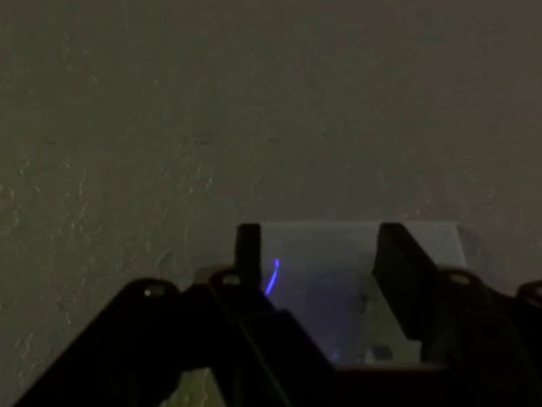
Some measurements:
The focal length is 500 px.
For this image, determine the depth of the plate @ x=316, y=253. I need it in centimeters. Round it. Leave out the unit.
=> 19
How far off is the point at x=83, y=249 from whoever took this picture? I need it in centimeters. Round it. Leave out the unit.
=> 18
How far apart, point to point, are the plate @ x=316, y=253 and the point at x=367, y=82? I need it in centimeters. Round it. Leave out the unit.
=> 9
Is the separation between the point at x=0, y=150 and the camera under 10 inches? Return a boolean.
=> true
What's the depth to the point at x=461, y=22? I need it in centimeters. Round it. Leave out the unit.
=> 26
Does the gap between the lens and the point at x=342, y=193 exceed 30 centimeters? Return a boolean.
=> false
